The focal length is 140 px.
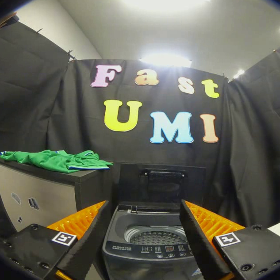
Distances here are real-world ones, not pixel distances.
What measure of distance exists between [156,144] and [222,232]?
3.563 ft

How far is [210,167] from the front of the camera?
1.139 m

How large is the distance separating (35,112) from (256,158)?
175.2 centimetres

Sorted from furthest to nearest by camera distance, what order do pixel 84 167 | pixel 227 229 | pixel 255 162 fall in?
pixel 255 162, pixel 84 167, pixel 227 229

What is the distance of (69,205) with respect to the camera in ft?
0.935

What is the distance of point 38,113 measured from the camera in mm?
964

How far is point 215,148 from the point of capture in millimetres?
1159

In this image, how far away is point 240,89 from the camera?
107.6 centimetres

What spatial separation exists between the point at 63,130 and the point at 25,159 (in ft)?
2.875

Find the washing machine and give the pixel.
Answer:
[149, 242]

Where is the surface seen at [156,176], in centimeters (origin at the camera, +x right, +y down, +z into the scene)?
(6.2, 16.0, 54.0)

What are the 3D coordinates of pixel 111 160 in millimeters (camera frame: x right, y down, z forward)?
(-226, 184, 1108)

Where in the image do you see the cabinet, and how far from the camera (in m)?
(39,197), 0.288 m

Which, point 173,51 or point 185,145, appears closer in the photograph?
point 185,145

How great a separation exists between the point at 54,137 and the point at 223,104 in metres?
1.586

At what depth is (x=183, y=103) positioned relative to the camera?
120.9 centimetres

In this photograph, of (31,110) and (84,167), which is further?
(31,110)

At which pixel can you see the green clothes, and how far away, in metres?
[56, 159], 0.322 metres

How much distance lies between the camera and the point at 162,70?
1.298m

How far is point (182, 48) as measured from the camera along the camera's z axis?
6.558 feet
